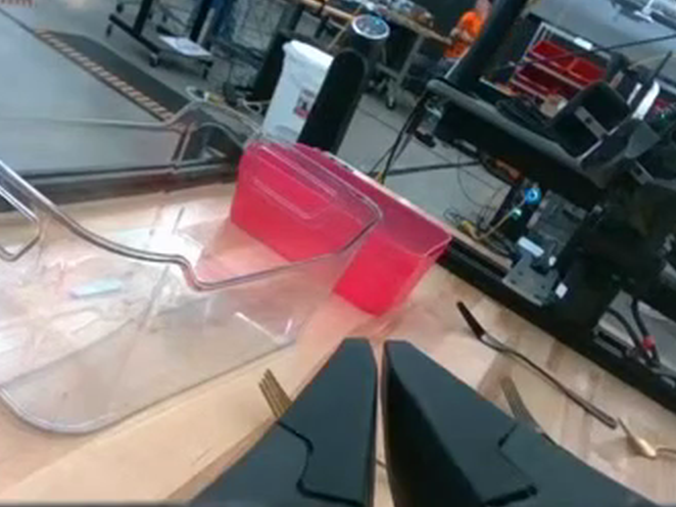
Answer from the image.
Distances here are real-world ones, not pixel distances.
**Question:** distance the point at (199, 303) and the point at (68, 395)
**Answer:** ~77 millimeters

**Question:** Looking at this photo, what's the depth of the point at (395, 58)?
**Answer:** The point at (395, 58) sits about 5555 millimeters away.

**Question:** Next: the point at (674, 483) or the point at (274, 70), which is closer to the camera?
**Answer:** The point at (674, 483).

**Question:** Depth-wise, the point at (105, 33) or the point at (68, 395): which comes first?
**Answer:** The point at (68, 395) is in front.

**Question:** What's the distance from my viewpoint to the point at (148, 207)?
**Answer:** Estimated at 538 millimeters.

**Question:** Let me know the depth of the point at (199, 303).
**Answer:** The depth is 303 millimeters.

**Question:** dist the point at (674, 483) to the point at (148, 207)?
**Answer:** About 483 millimeters apart.

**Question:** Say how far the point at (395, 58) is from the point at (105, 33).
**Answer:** Around 2382 millimeters, point to point.

